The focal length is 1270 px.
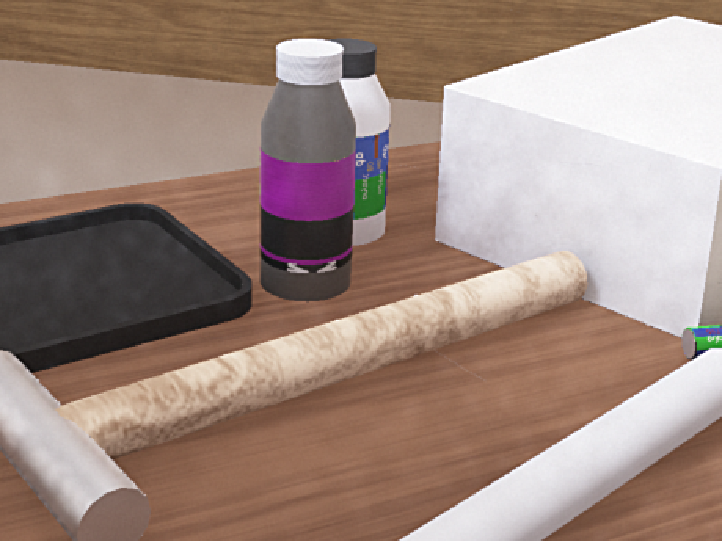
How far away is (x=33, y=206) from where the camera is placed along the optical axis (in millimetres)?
697

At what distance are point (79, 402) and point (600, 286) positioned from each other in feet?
0.85

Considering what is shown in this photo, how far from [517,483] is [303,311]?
18.9cm

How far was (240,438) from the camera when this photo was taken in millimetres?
497

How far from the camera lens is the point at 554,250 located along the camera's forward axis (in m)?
0.62

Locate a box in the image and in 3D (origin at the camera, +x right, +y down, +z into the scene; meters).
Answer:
(672, 162), at (0.137, -0.048, 0.558)

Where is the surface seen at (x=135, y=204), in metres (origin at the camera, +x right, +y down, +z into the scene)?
(-0.121, -0.035, 0.676)

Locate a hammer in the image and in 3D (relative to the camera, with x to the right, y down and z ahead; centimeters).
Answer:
(223,392), at (-5.3, 4.7, 49.1)

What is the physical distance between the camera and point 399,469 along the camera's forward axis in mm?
482

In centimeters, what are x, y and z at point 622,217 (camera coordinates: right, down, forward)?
(12.0, -2.5, 58.5)

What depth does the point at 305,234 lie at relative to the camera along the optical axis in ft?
1.93

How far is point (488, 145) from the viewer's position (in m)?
0.63

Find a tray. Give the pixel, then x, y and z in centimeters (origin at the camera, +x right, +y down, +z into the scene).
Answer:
(71, 287), at (-13.8, 0.8, 60.2)

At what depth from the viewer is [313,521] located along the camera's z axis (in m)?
0.45

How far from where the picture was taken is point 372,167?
65.0 centimetres
